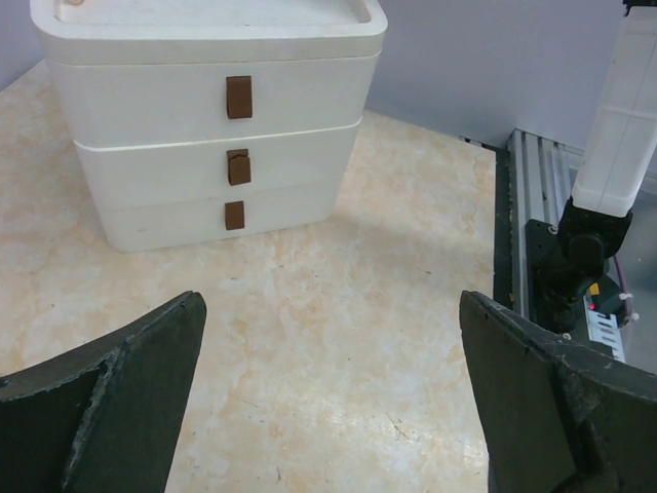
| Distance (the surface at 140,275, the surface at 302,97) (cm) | 25.7 |
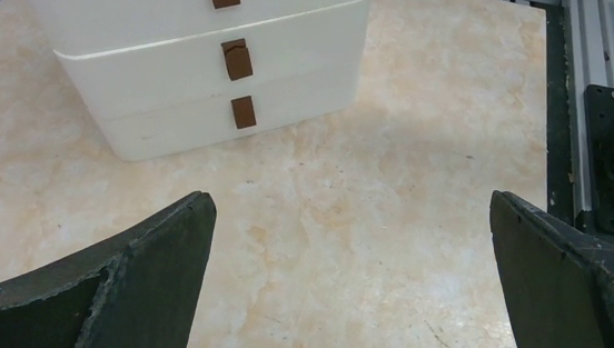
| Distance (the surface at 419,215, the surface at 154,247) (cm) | 39.5 |
